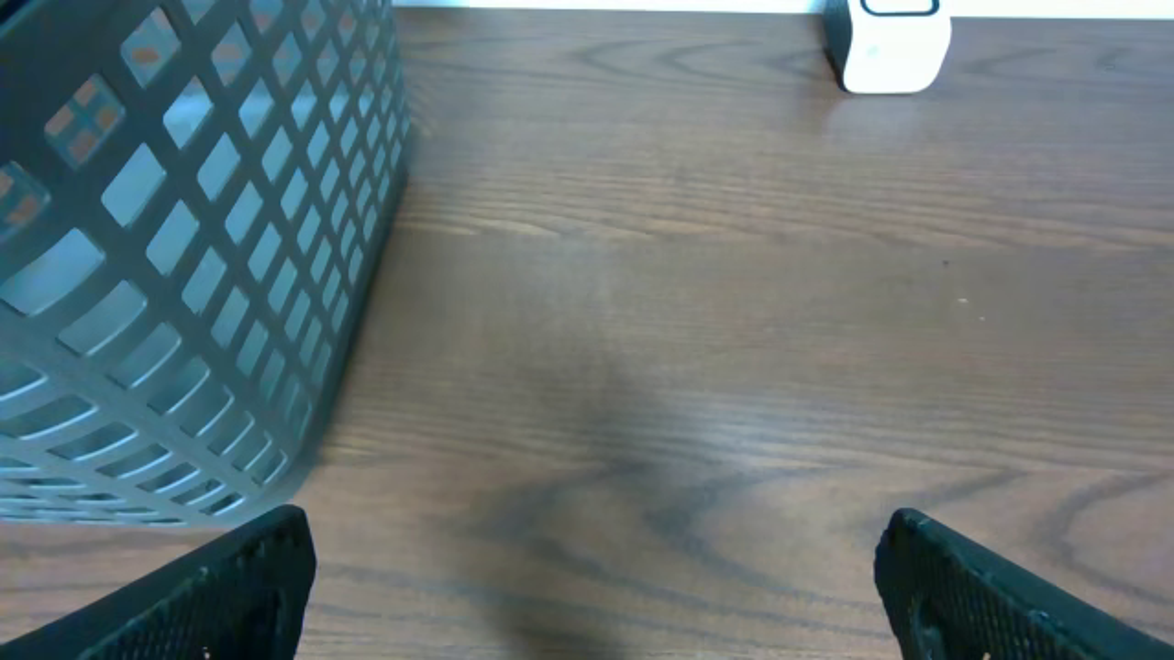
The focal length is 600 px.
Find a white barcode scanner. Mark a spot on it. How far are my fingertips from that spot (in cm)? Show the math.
Where the fingertips would meet: at (586, 541), depth ≈ 9.5 cm
White barcode scanner: at (886, 33), depth ≈ 51.0 cm
Forward = object depth - fingertip depth = 51.0 - 9.5 = 41.5 cm
Right of the fingertips ≈ 25.6 cm
Down from the fingertips ≈ -29.1 cm
Total distance = √(forward² + right² + down²) = √(41.5² + 25.6² + (-29.1)²) = 56.8 cm
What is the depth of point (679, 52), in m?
0.598
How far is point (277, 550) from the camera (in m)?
0.090
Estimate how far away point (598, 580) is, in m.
0.312
